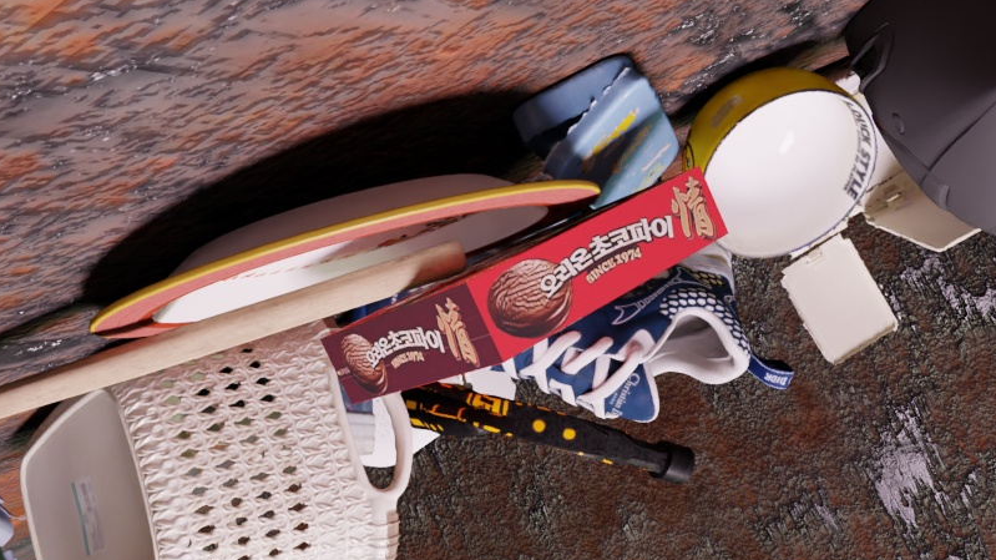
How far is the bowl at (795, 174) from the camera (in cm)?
69.7
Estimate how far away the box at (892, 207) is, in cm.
77.3
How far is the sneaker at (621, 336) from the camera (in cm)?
69.1
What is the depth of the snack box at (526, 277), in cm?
55.3
